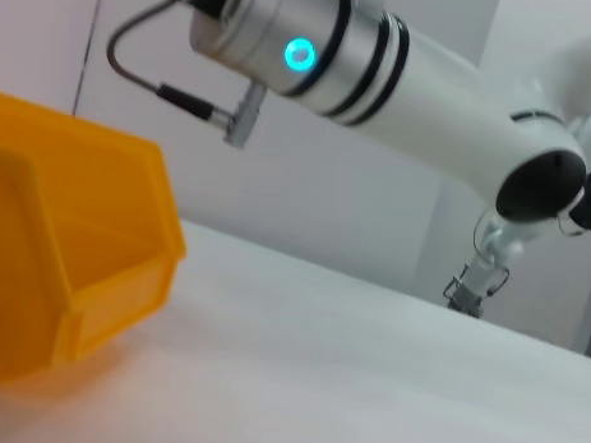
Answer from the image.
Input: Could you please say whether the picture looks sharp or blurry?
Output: Somewhat blurry
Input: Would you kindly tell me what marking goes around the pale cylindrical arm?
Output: Black bands
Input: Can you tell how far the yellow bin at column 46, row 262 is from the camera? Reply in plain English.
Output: 0.360 metres from the camera.
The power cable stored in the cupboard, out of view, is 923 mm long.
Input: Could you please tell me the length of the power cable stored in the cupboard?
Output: 923 mm
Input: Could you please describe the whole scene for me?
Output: A white robot arm with dark bands and a glowing ring extends over a pale, smooth surface. An open yellow-orange bin stands on the left, and part of another robotic device appears in the background on the right. Plain light-coloured walls or panels are behind them.
